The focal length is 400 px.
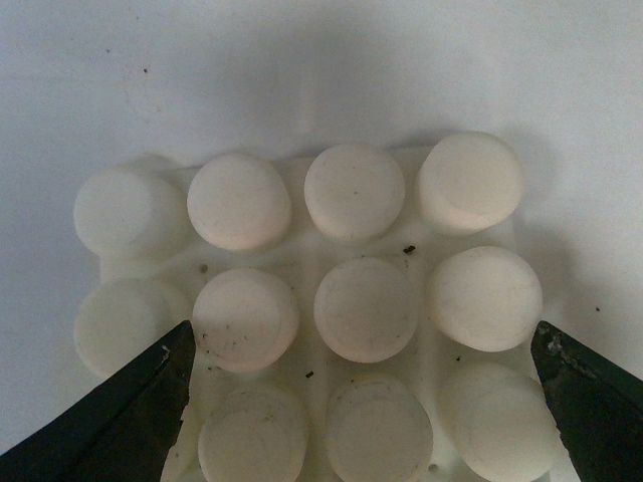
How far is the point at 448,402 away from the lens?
10.2cm

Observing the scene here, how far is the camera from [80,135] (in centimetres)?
13.6

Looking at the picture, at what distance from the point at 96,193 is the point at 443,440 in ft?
0.37

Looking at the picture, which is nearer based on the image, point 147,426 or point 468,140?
point 147,426

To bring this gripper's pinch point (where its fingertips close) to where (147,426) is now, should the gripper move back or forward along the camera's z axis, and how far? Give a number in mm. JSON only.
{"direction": "back", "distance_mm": 22}

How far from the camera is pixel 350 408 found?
0.09 m

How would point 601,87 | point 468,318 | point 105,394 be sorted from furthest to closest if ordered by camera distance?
point 601,87 > point 468,318 > point 105,394

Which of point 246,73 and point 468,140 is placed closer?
point 468,140

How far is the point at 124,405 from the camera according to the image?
0.232 feet

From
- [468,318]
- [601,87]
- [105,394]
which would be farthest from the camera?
[601,87]

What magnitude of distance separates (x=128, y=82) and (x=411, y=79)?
97 mm

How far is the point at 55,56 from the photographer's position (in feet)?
0.46

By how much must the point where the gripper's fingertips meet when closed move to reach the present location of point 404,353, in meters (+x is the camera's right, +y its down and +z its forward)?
(0.015, 0.007, 0.009)

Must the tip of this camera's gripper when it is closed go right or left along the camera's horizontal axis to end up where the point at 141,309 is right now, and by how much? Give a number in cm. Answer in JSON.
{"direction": "left", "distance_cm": 5.3}

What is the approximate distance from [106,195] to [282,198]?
0.04 meters

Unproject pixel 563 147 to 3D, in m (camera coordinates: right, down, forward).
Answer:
(0.075, -0.031, 0.123)

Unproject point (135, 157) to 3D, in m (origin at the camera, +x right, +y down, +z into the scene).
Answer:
(-0.062, -0.030, 0.133)

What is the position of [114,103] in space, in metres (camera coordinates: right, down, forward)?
(-0.072, -0.049, 0.136)

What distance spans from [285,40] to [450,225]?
0.281 feet

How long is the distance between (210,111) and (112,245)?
2.26 inches

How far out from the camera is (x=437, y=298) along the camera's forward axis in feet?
0.32

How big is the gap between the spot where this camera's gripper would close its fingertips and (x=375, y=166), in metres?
0.04

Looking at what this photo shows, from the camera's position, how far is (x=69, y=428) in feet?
0.21

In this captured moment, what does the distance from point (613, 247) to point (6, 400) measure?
193 mm

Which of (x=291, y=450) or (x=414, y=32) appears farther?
(x=414, y=32)

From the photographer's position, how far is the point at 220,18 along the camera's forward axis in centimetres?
13.8

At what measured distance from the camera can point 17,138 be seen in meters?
0.14
